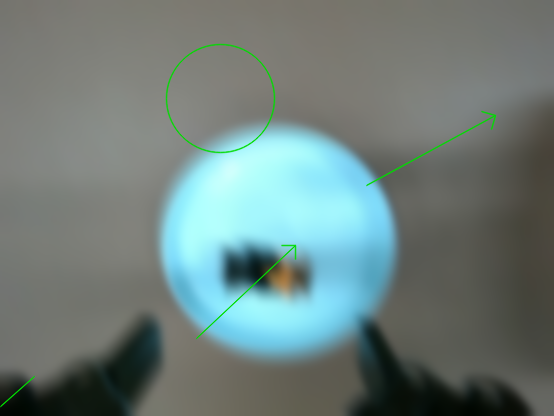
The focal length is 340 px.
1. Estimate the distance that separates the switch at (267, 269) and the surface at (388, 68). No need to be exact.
0.18m
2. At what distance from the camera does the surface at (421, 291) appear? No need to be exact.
0.30m
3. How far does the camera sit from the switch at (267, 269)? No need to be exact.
0.25m
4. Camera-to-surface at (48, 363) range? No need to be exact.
0.30m
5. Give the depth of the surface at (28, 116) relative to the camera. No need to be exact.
0.27m
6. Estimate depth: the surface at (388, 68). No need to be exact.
0.27m
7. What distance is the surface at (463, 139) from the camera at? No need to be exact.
0.28m
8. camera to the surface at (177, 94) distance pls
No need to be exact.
0.27m
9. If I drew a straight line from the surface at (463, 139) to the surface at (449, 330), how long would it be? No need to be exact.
0.17m
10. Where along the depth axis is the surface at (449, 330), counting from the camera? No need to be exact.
0.30m
